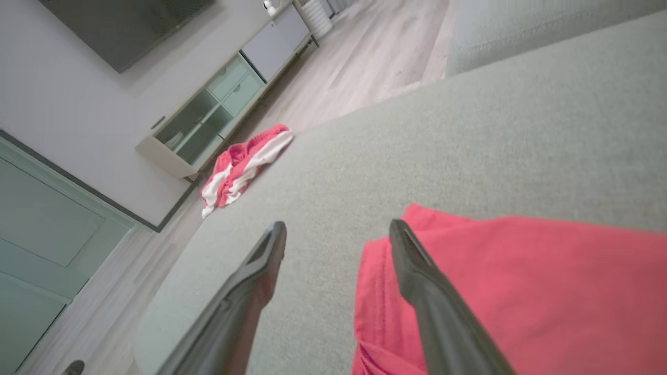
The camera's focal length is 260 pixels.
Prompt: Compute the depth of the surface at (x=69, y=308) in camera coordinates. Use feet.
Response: About 7.3 feet.

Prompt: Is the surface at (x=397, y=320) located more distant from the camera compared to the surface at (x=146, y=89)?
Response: Nope.

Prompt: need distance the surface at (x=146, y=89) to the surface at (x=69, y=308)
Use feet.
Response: About 6.9 feet.

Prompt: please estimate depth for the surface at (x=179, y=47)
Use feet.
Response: About 6.7 feet.

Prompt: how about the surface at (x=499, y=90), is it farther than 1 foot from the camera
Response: Nope.

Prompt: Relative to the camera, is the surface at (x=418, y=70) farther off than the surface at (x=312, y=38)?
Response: Nope.

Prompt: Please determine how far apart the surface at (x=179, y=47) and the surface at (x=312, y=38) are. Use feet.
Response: About 4.5 feet.

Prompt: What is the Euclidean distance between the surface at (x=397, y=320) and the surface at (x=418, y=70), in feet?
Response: About 4.3 feet.

